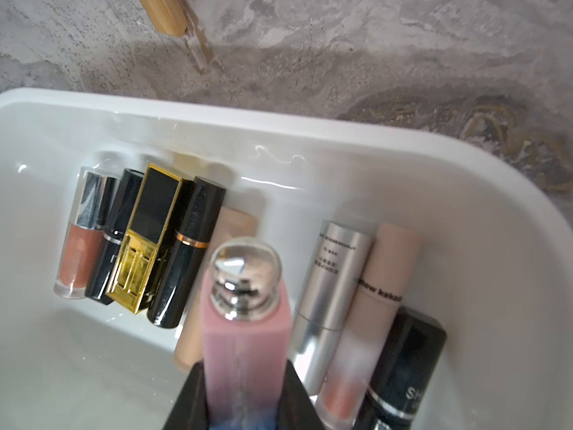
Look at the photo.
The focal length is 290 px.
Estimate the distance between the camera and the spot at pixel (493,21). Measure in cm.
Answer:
About 14.2 cm.
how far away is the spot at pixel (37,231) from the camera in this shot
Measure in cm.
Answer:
About 15.1 cm.
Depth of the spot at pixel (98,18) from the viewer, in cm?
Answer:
About 17.5 cm.
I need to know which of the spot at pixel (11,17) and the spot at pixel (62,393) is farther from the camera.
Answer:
The spot at pixel (11,17).
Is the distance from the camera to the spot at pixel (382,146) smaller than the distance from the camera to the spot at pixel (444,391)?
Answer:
Yep.
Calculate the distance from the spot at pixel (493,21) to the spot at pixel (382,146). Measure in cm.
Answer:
About 10.4 cm.
